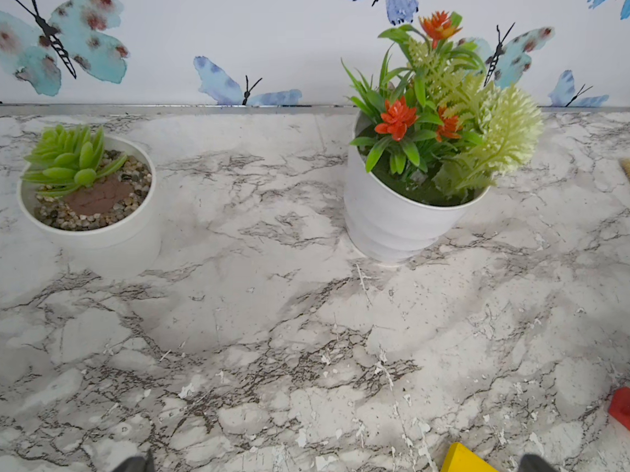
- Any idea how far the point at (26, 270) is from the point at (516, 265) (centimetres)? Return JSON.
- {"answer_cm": 49.6}
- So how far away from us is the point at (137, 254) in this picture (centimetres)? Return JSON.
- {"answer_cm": 31.9}
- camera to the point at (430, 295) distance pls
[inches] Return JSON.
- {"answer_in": 15.1}
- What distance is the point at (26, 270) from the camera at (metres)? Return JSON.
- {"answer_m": 0.331}
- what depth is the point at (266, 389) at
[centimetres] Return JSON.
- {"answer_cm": 31.0}
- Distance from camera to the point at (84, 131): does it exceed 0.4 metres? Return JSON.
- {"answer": false}
